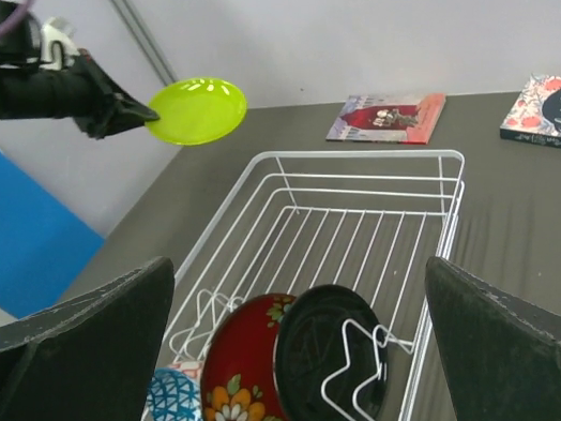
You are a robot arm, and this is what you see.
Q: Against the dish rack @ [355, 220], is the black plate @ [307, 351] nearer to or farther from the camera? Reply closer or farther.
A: closer
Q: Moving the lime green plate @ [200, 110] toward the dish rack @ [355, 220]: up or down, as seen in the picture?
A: down
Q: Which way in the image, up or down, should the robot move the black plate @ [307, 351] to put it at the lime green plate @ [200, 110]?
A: up
